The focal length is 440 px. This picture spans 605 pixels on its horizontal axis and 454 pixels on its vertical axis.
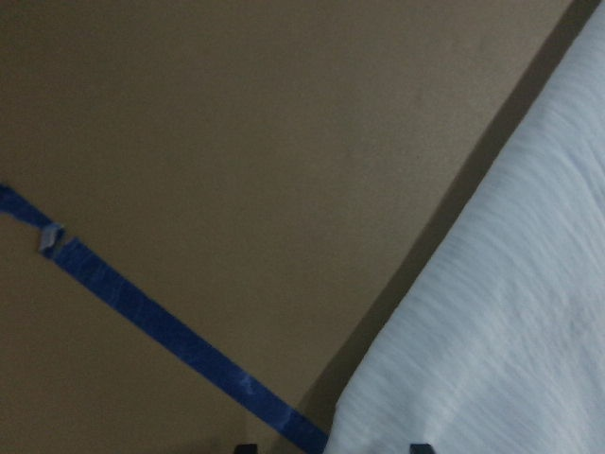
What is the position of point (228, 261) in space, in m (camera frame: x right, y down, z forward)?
(-0.026, 0.011, 0.154)

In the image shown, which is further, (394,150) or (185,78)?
(394,150)

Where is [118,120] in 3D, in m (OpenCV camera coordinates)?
(-0.060, -0.035, 0.143)

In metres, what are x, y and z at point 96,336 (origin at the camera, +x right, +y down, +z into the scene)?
(-0.067, 0.035, 0.142)

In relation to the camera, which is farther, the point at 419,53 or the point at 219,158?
the point at 419,53

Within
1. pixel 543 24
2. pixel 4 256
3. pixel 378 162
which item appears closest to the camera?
pixel 4 256

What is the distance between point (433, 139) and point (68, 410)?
16.2 cm

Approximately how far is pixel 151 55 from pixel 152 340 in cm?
9.5

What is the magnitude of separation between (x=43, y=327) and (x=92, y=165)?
0.053 metres

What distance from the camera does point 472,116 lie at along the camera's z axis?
0.182 metres

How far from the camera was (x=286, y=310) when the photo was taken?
161 mm

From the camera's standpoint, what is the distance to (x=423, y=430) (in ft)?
0.547

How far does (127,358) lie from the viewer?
0.476 feet

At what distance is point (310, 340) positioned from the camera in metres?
0.164

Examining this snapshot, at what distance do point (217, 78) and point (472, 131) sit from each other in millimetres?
104

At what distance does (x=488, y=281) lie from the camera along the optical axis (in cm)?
17.8

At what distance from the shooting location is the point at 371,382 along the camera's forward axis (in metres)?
0.165

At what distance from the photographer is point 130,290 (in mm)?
145

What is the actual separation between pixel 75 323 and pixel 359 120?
0.398 ft

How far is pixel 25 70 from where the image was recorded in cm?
13.5

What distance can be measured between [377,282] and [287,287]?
0.118 feet

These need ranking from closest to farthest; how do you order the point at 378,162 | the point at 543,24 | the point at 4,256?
the point at 4,256 → the point at 378,162 → the point at 543,24

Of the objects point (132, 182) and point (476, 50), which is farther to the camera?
point (476, 50)
